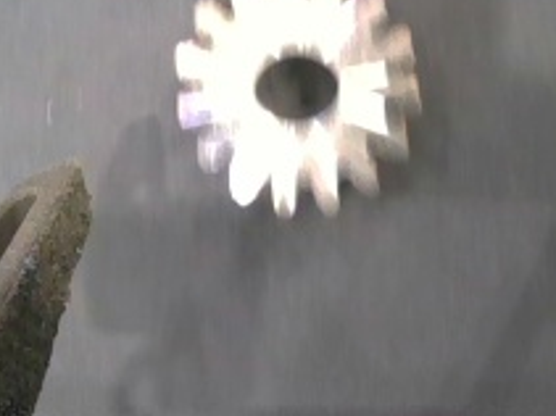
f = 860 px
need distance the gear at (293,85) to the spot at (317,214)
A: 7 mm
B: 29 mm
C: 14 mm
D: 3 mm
B

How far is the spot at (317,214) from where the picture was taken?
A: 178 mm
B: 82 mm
A

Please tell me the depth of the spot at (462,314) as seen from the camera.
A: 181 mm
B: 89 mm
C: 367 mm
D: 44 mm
A

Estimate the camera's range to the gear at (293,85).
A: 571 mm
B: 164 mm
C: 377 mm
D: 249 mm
B

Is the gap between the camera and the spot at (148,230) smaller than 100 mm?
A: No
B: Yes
A

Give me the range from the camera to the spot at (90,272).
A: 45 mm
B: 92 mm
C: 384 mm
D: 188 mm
D

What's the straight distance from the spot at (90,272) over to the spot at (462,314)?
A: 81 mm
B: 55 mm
A

